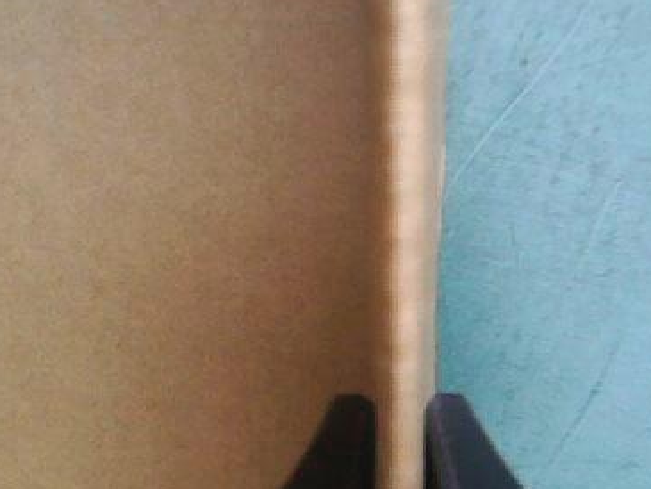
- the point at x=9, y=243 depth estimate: 17 centimeters
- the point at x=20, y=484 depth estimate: 18 centimeters
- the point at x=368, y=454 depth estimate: 10 centimeters
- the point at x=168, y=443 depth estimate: 18 centimeters
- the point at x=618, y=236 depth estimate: 27 centimeters
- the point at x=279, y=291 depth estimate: 16 centimeters
